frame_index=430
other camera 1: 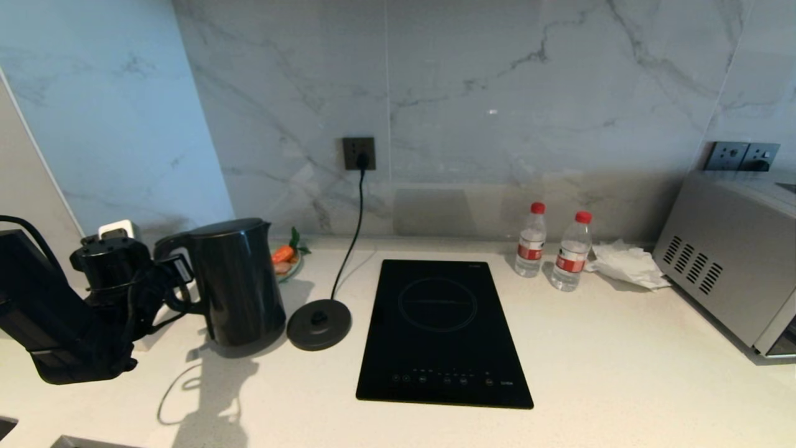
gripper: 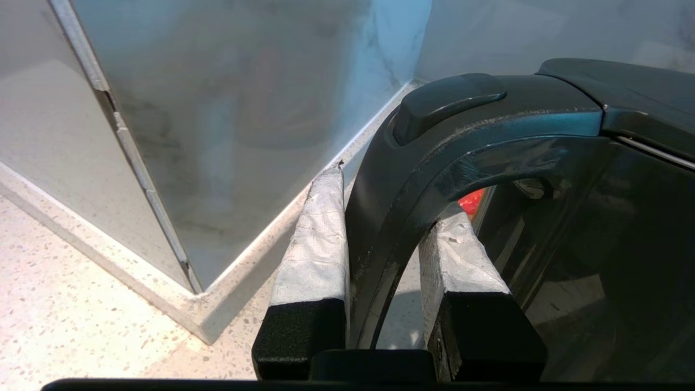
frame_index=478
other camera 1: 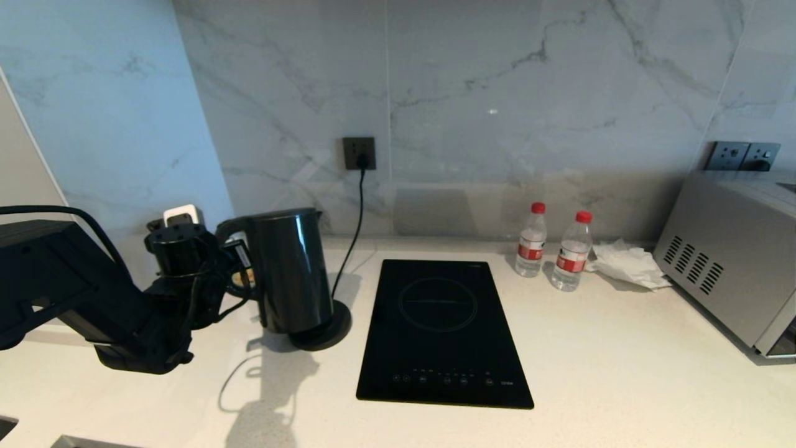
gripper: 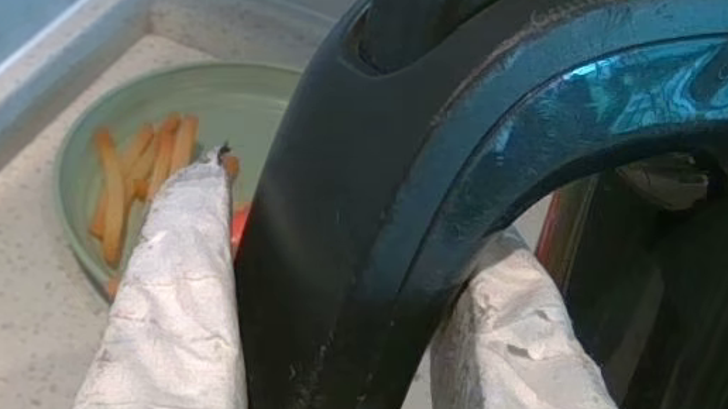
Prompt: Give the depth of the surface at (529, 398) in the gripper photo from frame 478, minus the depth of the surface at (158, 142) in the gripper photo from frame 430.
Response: -7.4 centimeters

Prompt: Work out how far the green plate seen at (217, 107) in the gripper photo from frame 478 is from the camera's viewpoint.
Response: 50.7 centimeters

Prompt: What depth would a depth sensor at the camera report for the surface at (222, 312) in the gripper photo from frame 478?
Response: 10.1 centimeters

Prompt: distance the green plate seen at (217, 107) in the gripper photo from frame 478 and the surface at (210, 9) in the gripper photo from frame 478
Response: 7.6 centimeters

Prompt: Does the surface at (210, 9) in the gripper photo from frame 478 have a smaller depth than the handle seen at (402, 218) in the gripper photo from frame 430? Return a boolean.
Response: false

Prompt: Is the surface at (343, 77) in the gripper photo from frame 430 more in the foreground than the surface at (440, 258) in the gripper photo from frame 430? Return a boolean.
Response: false

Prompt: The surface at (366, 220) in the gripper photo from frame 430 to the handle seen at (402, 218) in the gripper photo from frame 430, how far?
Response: 1.4 centimeters

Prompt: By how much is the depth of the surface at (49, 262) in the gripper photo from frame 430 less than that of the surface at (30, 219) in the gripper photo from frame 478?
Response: 12.4 centimeters

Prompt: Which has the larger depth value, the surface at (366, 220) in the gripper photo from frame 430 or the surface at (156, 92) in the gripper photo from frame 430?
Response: the surface at (156, 92) in the gripper photo from frame 430

